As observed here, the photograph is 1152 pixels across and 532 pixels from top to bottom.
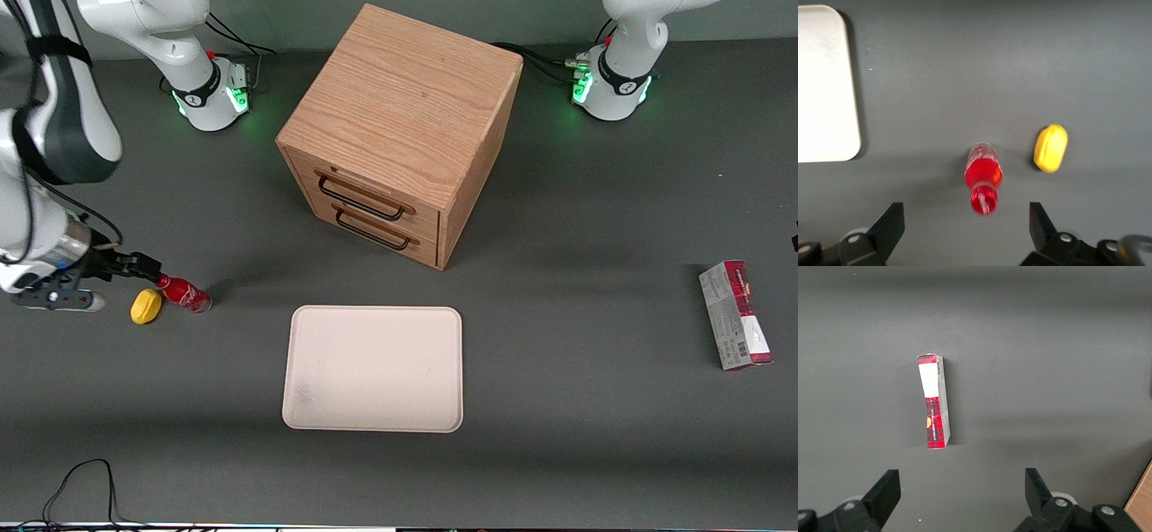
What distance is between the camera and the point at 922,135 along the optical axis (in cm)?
38.3

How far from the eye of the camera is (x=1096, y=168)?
39.2 cm

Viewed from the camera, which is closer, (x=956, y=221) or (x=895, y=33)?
(x=895, y=33)

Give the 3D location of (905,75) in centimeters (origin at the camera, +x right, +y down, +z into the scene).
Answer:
(-12.5, -10.0, 36.8)

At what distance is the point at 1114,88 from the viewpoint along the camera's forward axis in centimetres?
37.1

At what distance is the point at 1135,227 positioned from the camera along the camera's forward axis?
40.8 cm

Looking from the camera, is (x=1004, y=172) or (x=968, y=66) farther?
(x=1004, y=172)

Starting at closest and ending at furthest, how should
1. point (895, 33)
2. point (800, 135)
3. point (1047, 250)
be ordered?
point (1047, 250) → point (895, 33) → point (800, 135)

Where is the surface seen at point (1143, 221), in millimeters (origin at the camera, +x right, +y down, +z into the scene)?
(319, 169, 407)

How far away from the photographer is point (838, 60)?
36.3cm

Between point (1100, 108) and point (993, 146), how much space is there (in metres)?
0.203

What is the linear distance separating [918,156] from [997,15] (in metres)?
0.278

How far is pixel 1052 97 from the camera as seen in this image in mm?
373

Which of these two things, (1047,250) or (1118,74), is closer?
(1047,250)

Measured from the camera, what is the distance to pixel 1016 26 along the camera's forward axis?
1.169 ft

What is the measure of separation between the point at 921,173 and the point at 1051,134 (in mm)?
241

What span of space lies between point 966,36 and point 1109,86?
264mm

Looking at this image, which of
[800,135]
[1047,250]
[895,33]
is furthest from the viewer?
[800,135]

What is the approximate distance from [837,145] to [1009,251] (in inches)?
15.01

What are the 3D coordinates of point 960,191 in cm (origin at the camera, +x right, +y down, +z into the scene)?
(-3.2, 10.8, 39.8)

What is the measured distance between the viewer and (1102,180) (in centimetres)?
39.5

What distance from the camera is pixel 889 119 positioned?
379 millimetres

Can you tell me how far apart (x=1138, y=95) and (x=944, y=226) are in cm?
42.6
